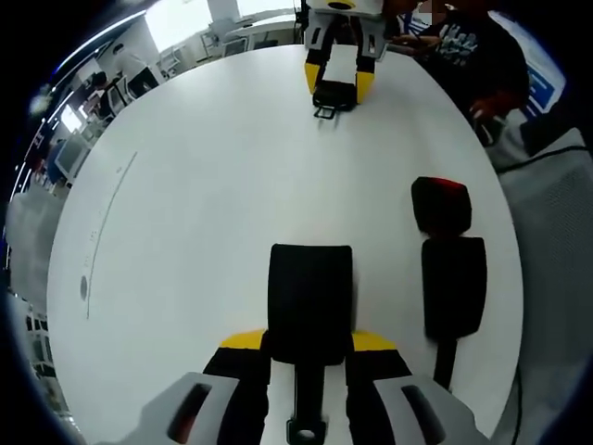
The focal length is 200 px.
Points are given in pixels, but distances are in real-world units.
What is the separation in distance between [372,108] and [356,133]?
0.205 feet

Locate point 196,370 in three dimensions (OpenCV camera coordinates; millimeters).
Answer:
(-89, 111, 116)

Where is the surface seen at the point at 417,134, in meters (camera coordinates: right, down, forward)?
(0.132, -0.118, 0.182)

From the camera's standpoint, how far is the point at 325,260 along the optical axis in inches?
4.21

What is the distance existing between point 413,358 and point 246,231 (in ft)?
0.546

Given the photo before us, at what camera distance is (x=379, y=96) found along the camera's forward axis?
21.2 centimetres

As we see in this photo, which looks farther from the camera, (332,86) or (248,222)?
(332,86)

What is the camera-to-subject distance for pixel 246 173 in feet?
0.574

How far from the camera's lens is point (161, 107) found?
0.919 ft

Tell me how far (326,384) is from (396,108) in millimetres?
306

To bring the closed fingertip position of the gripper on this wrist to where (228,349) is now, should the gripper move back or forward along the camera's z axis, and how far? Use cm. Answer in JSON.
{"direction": "back", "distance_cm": 4.2}

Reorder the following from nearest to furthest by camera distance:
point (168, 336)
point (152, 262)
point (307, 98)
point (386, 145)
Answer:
point (168, 336) → point (152, 262) → point (386, 145) → point (307, 98)

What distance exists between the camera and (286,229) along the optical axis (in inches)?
5.99

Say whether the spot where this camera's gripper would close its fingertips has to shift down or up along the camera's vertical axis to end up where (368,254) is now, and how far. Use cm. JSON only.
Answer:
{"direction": "up", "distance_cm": 4.5}

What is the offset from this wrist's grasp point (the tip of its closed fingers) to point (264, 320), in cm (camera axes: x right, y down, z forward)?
(-3.2, 0.2, 1.4)

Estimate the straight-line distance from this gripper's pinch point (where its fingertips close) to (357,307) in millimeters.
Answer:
36

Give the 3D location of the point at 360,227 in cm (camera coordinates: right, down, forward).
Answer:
(4.3, -0.6, 14.8)

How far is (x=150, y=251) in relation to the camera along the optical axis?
0.156m

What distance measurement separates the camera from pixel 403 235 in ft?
0.470

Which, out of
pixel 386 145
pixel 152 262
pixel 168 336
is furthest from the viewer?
pixel 386 145

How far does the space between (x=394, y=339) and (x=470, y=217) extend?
114mm

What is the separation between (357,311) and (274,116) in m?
0.224

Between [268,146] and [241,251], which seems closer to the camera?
[241,251]

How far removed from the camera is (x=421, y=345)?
0.113 m

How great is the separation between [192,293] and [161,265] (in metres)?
0.048

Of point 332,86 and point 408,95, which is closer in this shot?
point 332,86

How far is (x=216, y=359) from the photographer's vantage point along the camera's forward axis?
2.57 inches
